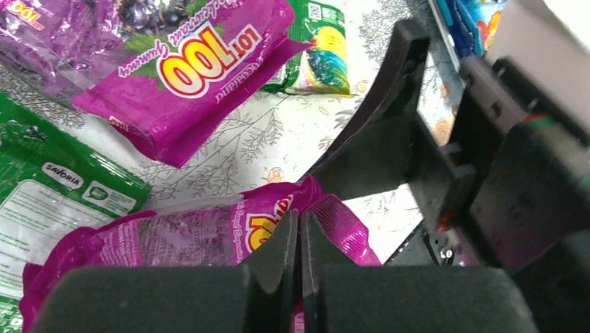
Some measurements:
depth of point (210, 113): 8 inches.
depth reading for the green-and-white bag located at (30, 207): 7 inches.
the magenta-purple candy bag located at (193, 239) observed depth: 6 inches.
viewer distance to point (417, 140): 7 inches.
estimated 3D distance, the green-and-white bag located at (30, 207) to the magenta-purple candy bag located at (193, 239): 4 inches.
depth margin point (397, 18) over point (193, 110): 7 inches.
